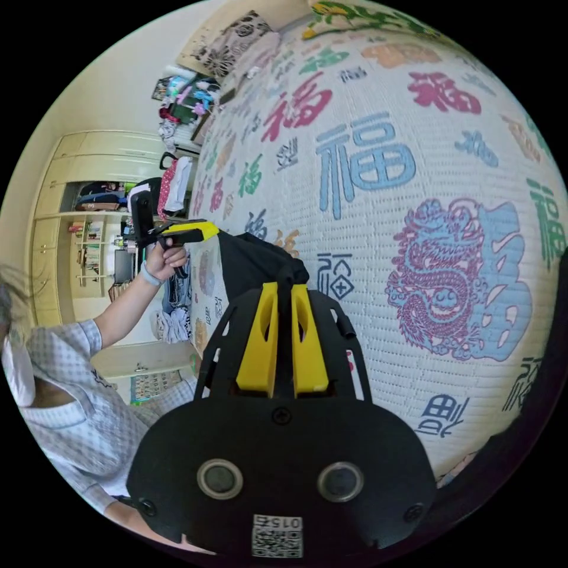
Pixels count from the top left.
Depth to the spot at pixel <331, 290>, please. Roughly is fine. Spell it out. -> nine inches
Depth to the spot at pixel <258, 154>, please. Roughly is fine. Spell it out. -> thirteen inches
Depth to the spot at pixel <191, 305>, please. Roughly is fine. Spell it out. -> thirty-two inches
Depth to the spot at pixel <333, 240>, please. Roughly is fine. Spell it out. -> nine inches
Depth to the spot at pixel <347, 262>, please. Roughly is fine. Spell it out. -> eight inches
